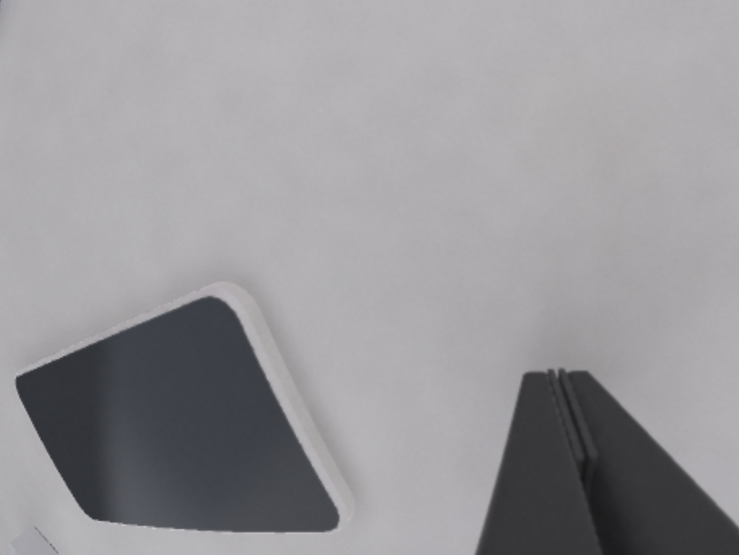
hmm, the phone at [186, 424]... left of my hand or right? Left
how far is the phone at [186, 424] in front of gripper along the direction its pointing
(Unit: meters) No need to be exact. 0.02 meters
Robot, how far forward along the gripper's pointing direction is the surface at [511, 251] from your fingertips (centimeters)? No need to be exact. 1 centimeter
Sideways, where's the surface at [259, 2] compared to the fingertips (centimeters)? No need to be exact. Left 7 centimeters
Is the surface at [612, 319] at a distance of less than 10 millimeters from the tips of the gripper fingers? Nope
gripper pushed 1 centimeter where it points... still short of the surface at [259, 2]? Yep
